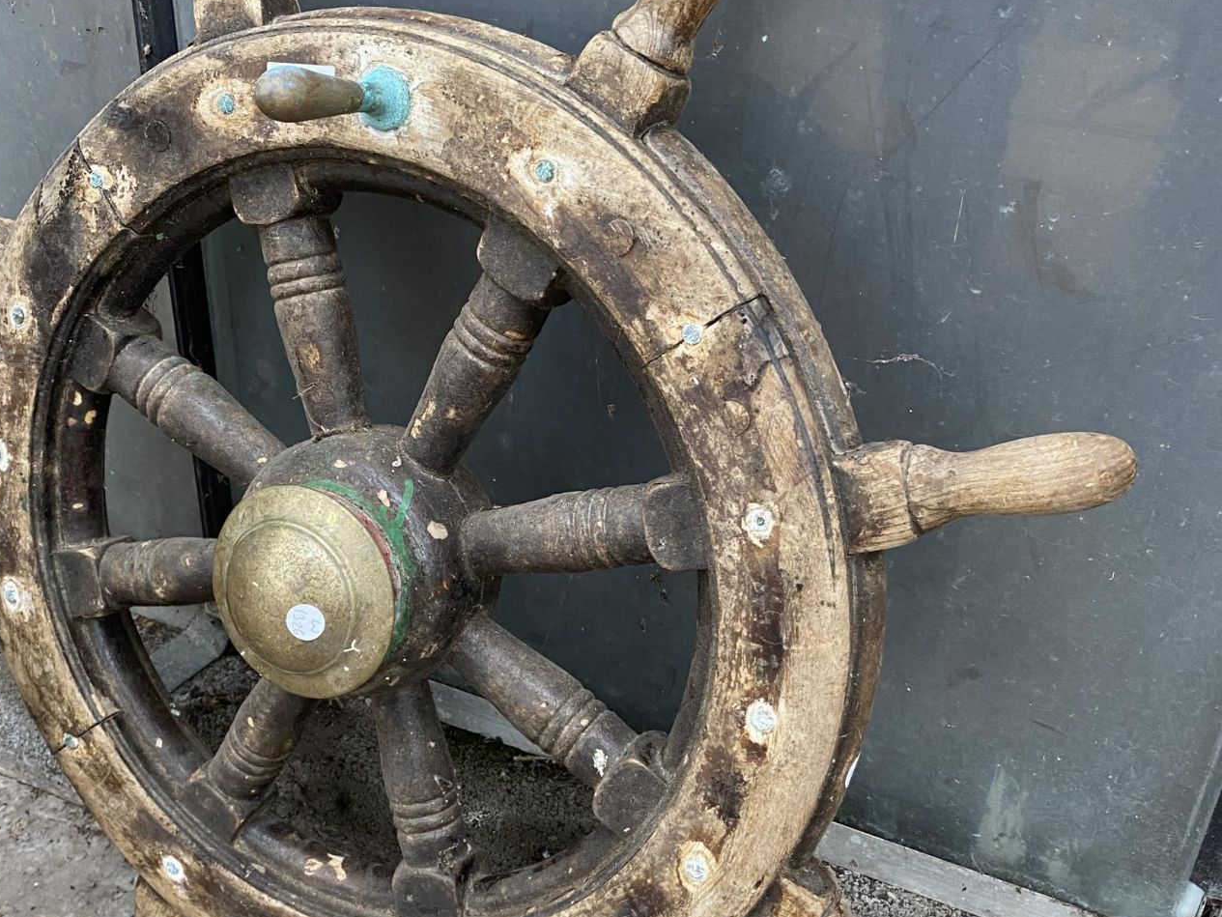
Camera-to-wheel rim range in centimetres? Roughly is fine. Approximately 96 centimetres.
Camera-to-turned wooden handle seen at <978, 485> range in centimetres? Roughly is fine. Approximately 90 centimetres.
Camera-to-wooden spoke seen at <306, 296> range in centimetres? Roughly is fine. Approximately 109 centimetres.
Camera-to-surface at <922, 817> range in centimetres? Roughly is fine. Approximately 132 centimetres.
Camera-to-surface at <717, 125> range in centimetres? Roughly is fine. Approximately 113 centimetres.
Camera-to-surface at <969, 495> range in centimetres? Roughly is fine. Approximately 91 centimetres.
